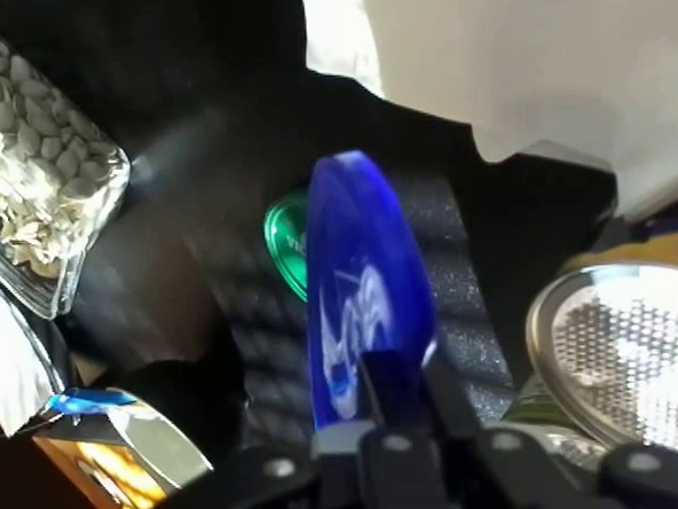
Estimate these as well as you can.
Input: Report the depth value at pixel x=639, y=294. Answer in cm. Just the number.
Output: 22.6
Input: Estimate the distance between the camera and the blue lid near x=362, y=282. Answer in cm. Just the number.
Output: 17.9
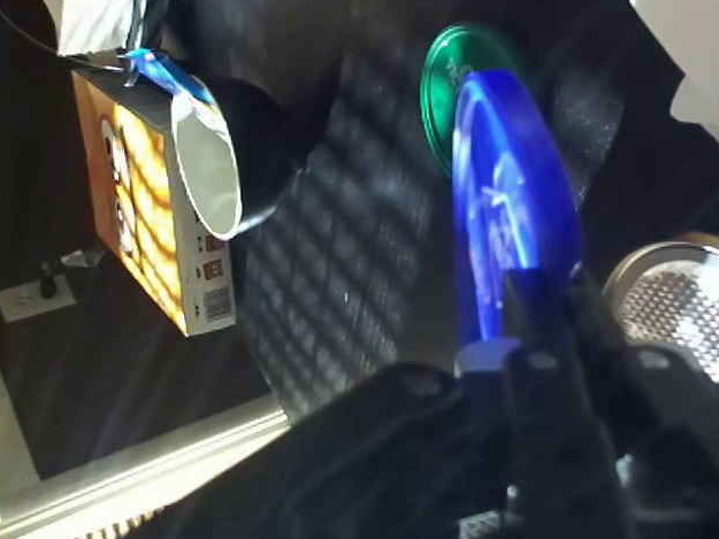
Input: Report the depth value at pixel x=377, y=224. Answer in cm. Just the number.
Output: 54.5
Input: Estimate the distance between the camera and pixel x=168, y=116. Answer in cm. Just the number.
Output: 74.4
